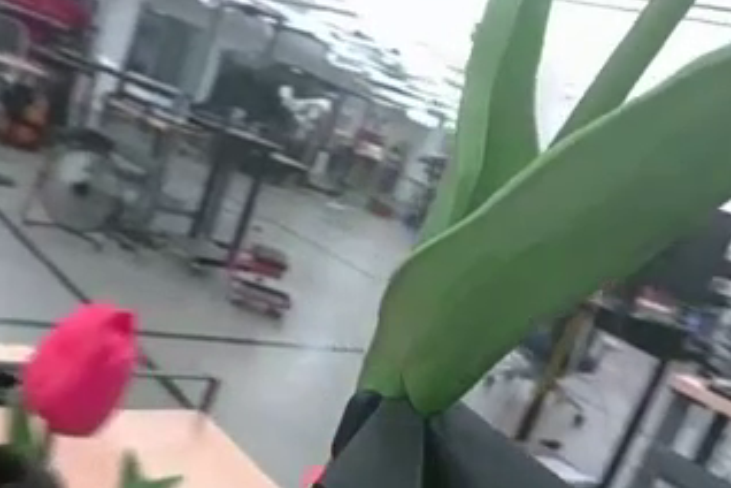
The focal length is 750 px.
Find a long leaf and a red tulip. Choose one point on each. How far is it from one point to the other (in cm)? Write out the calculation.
Long leaf: pixel (612, 194), depth ≈ 9.9 cm
Red tulip: pixel (81, 367), depth ≈ 25.4 cm
Gap across the image ≈ 13.1 cm
Depth gap = 25.4 − 9.9 = 15.5 cm
Total distance = √(gap across the image² + depth gap²) = √(13.1² + 15.5²) = 20.3 cm
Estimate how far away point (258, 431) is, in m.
3.067
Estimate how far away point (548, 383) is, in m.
3.751
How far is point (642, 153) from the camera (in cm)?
9.8
